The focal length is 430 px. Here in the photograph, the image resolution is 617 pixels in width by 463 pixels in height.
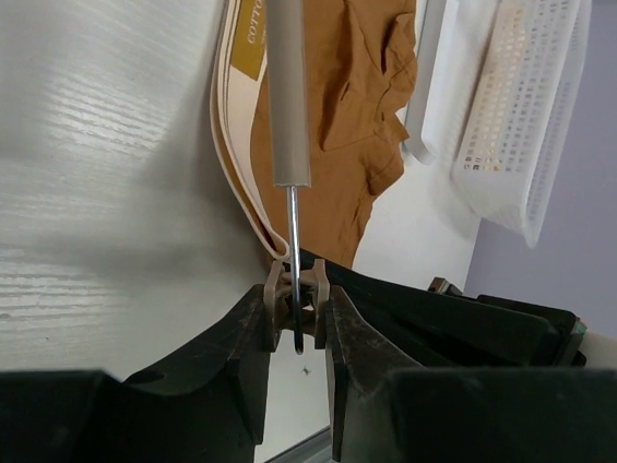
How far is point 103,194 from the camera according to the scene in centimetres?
18.2

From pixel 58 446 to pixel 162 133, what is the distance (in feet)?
0.604

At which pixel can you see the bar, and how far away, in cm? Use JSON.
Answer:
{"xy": [286, 75], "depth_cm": 11.7}

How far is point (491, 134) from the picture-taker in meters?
0.546

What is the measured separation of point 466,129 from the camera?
57.4 cm

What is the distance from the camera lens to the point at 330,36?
0.939 feet

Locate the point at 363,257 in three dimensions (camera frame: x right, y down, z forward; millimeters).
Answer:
(52, 25, 408)

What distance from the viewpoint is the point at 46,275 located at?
16.9cm

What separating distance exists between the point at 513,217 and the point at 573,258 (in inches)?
11.61

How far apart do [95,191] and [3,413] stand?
0.164 meters

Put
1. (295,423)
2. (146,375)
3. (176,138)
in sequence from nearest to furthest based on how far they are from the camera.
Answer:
(146,375), (176,138), (295,423)

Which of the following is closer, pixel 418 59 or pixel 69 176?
pixel 69 176

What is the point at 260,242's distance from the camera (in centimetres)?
27.5

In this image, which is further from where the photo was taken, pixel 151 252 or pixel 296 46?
pixel 151 252

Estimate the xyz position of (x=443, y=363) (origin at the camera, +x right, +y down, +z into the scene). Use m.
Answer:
(0.054, 0.052, 0.166)

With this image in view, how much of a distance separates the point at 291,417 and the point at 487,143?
0.413 m

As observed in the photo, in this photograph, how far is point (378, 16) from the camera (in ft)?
1.091

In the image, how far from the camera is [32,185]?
159 mm
